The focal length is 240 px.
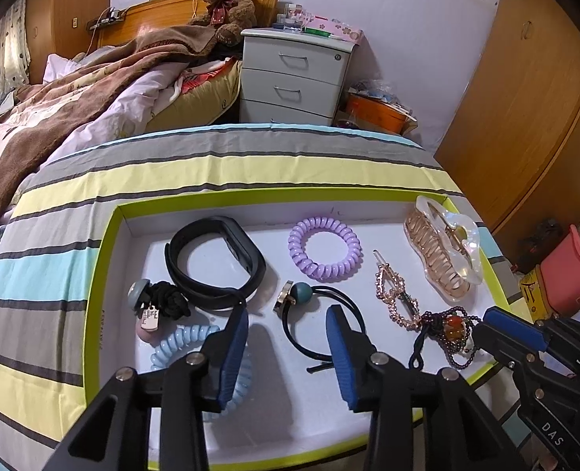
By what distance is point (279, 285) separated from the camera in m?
0.150

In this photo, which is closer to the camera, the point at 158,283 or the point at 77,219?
the point at 158,283

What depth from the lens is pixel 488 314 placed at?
4.97 inches

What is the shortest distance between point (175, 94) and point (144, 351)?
749 mm

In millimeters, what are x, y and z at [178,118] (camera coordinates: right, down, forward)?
(-337, -366, 633)

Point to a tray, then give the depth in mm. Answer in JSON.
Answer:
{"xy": [109, 262], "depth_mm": 117}

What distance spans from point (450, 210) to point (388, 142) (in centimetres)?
16.2

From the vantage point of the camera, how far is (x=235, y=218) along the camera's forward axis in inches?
6.50

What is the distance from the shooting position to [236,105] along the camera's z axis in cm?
89.6

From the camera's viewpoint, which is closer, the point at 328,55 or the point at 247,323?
the point at 247,323

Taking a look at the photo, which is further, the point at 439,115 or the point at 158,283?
the point at 439,115

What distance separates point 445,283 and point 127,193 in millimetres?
275

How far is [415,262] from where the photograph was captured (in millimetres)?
182

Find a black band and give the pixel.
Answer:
(214, 262)

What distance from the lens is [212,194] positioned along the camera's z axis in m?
0.150

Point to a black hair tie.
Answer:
(321, 321)

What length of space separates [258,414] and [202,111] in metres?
0.853

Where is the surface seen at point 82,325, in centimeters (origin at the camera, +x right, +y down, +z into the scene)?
(-13.5, 5.6, 10.7)

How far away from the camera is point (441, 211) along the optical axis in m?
0.184

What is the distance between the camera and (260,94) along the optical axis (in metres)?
0.847
